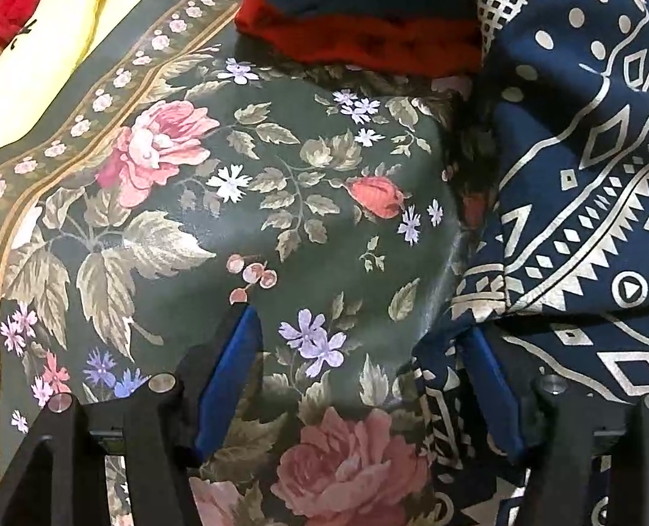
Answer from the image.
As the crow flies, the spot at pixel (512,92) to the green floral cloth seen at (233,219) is 10.7 cm.
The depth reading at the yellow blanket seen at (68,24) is 16.2 cm.
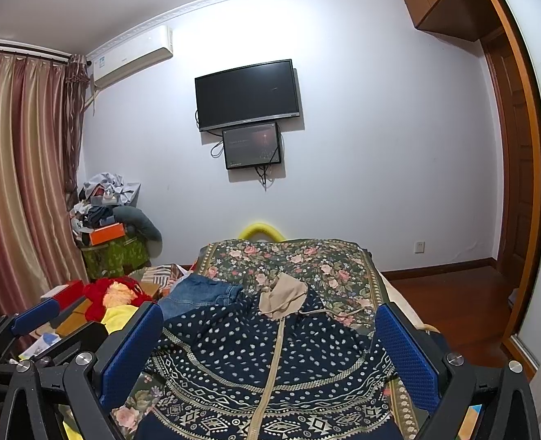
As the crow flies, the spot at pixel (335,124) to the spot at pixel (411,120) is 58.8 cm.
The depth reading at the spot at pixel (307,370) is 43.0 cm.
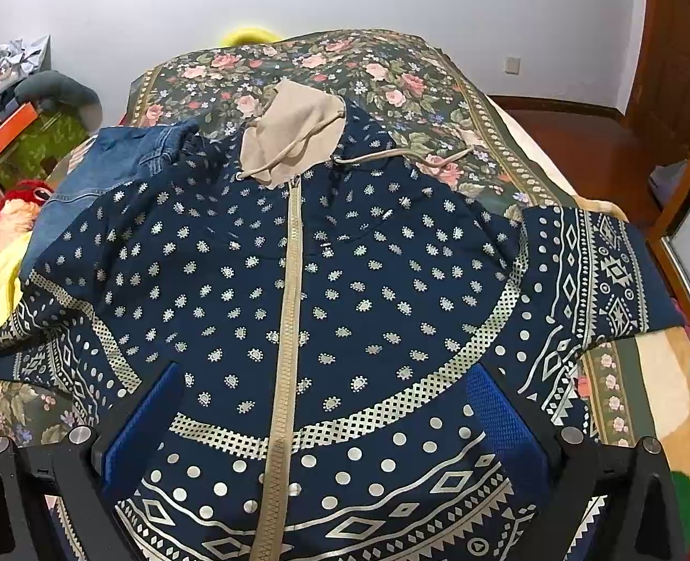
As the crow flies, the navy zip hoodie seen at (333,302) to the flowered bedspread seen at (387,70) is 46.7 cm.
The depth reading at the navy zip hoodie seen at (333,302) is 25.4 cm.
